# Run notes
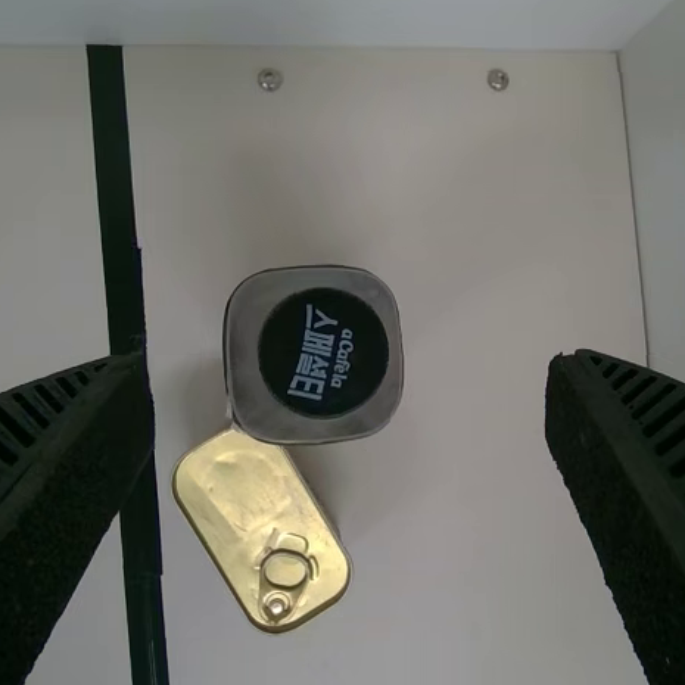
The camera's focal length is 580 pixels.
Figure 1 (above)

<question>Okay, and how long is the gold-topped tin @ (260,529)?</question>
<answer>98 mm</answer>
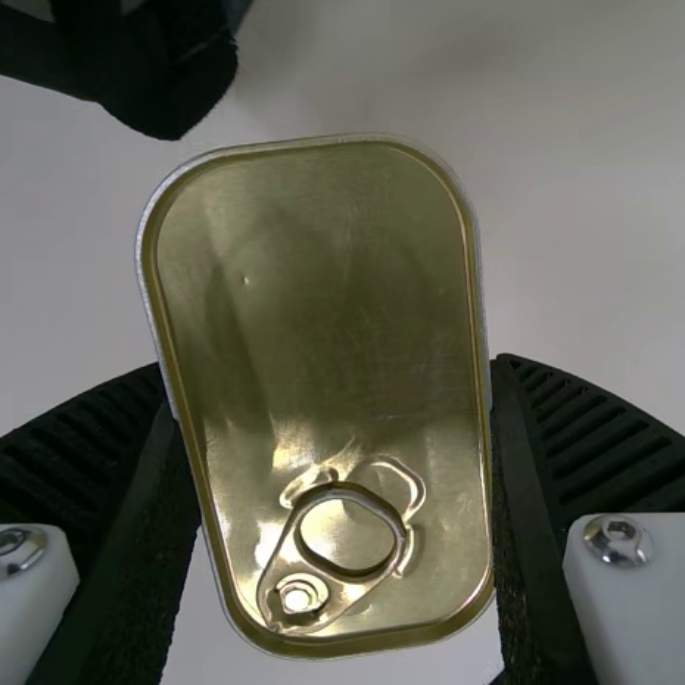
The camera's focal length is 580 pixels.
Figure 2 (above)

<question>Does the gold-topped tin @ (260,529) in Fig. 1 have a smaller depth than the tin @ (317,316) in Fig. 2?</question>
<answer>No</answer>
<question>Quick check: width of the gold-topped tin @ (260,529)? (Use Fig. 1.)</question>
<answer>54 mm</answer>
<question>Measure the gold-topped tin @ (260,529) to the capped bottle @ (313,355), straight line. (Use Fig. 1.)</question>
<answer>145 mm</answer>
